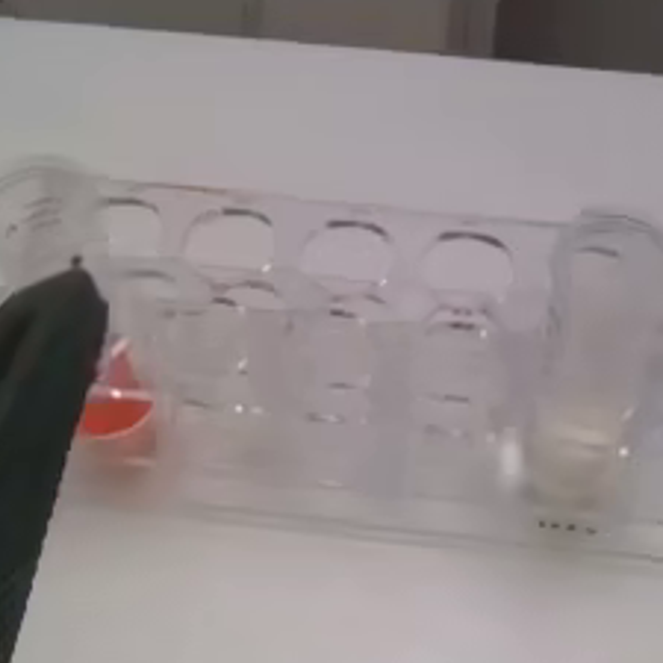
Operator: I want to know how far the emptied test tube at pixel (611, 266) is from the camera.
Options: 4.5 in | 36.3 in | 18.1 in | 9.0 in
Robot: 9.0 in
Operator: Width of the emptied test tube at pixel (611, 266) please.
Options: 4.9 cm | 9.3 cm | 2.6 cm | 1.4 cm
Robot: 2.6 cm
